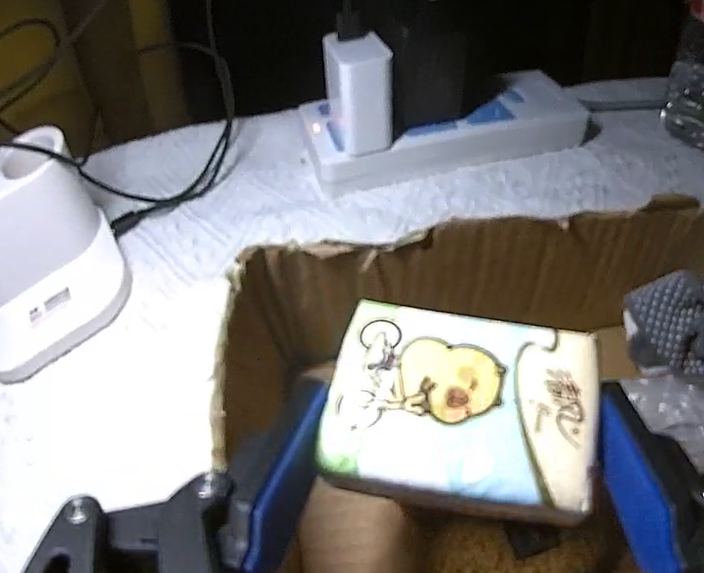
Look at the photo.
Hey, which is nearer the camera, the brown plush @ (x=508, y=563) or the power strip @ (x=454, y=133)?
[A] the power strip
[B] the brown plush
B
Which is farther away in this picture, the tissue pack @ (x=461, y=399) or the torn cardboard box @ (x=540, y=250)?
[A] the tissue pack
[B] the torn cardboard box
B
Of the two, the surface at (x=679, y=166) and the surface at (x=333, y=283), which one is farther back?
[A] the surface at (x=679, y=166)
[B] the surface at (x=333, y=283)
A
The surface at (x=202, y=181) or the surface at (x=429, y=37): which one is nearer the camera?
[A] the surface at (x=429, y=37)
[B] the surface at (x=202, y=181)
A
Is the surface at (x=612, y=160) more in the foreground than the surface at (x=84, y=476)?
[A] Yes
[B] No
B
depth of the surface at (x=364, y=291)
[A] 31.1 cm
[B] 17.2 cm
B
